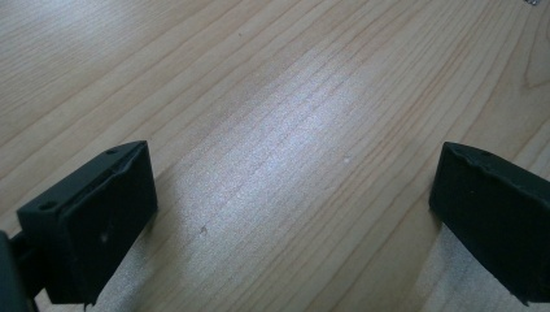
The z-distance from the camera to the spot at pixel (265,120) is 11 cm.
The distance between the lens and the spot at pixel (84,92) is 11 cm.
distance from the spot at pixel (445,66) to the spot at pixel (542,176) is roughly 5 cm
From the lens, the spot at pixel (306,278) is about 9 cm away.
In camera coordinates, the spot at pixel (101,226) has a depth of 6 cm.
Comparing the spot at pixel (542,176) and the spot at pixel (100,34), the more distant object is the spot at pixel (100,34).
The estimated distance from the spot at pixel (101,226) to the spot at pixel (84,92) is 7 cm.
